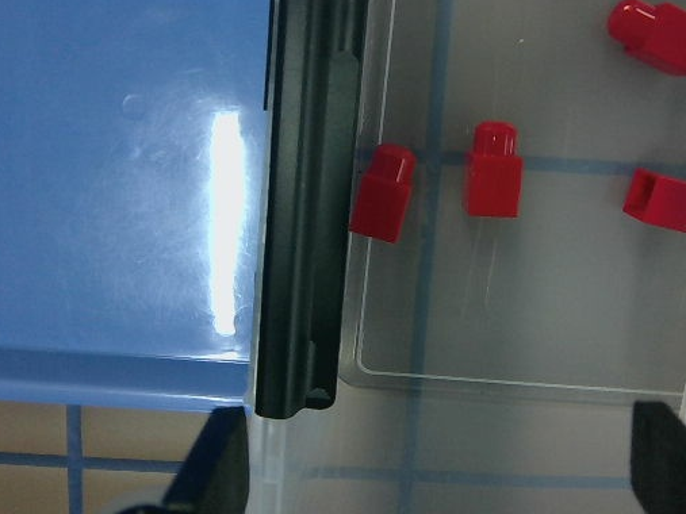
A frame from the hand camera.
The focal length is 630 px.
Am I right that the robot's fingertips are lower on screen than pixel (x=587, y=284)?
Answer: Yes.
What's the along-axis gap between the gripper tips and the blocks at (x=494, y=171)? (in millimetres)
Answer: 223 mm.
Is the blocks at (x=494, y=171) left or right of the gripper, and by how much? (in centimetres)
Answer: Right by 5.1 cm.
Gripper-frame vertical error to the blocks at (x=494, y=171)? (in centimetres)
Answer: Up by 4.5 cm.
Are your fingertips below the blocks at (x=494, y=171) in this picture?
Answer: Yes.
